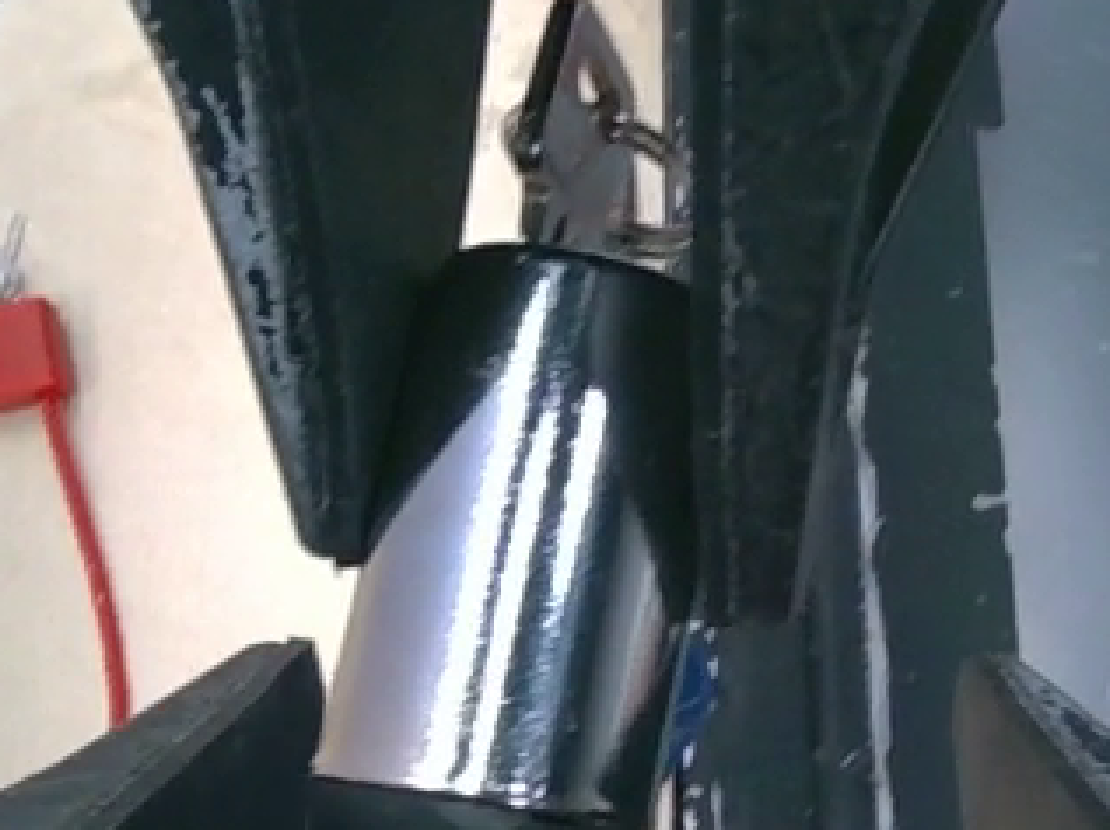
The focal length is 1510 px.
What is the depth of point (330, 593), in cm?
47.7
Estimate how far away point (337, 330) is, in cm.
10.1
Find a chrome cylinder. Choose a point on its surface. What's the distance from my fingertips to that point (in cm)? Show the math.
Where the fingertips would meet: at (631, 684), depth ≈ 14.8 cm
Chrome cylinder: at (498, 688), depth ≈ 9.9 cm
Ahead = object depth - fingertip depth = 9.9 - 14.8 = -4.9 cm
Right of the fingertips ≈ -0.6 cm
Down from the fingertips ≈ -0.8 cm
Total distance = √(ahead² + right² + down²) = √((-4.9)² + (-0.6)² + (-0.8)²) = 5.0 cm
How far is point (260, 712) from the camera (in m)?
0.127
